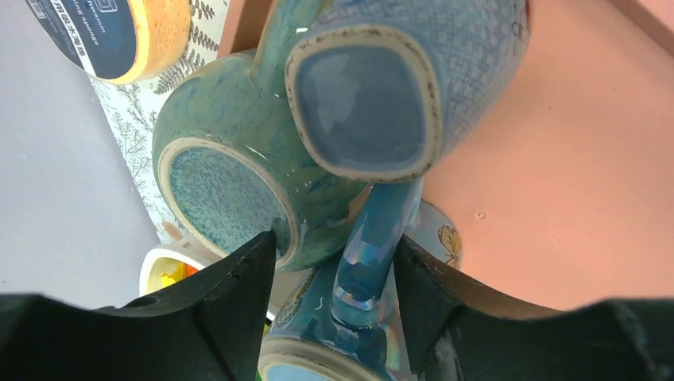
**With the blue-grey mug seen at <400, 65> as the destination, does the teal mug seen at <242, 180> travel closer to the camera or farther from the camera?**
closer

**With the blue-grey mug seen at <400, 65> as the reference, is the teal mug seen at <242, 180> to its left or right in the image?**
left

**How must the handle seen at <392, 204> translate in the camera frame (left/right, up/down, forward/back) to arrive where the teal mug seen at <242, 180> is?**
2.1 in left, then 0.3 in up, then 0.5 in forward

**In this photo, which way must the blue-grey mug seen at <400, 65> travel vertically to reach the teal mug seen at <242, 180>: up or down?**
down

